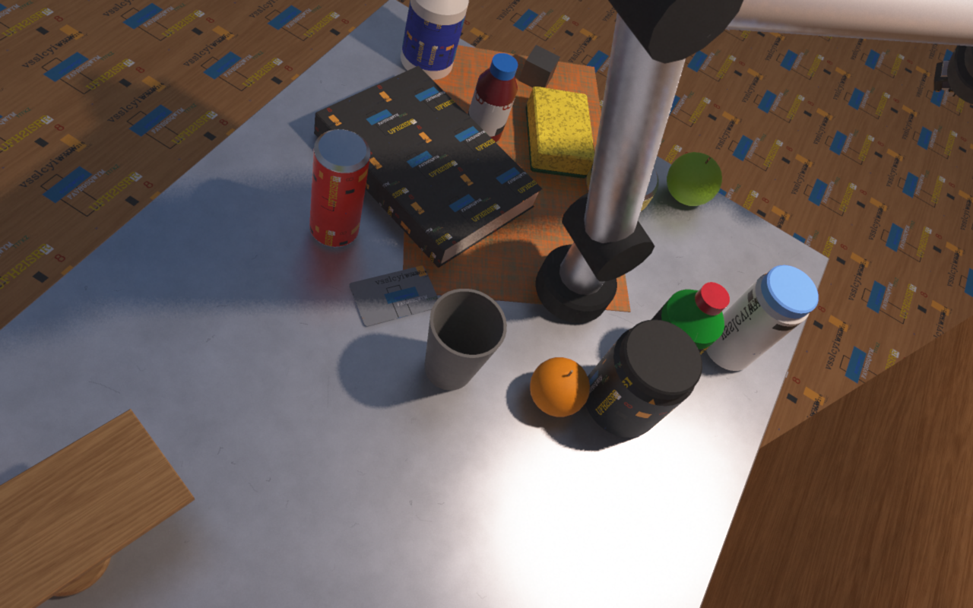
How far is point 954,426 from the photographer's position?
0.844 meters

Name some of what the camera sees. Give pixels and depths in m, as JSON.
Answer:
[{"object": "sponge", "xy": [559, 133], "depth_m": 0.927}]

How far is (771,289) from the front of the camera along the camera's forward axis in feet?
2.451

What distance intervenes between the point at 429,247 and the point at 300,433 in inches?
9.61

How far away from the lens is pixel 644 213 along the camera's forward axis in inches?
37.28

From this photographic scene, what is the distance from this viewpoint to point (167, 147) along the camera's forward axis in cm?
156.3

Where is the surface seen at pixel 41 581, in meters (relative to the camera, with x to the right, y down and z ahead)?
(-0.306, 0.191, 0.520)

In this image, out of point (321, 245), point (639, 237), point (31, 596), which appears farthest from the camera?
point (321, 245)

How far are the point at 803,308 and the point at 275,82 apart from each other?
135.4 centimetres

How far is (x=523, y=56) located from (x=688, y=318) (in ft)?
1.588

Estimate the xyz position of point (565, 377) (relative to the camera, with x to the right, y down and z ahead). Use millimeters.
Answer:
(77, 72, 738)

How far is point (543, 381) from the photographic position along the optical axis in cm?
74.1

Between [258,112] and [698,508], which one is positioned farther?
[258,112]

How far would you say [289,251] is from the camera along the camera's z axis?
80.1 centimetres

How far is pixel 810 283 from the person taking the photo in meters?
0.763

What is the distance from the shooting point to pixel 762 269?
3.102ft

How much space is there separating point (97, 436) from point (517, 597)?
14.83 inches

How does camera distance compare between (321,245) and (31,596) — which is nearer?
(31,596)
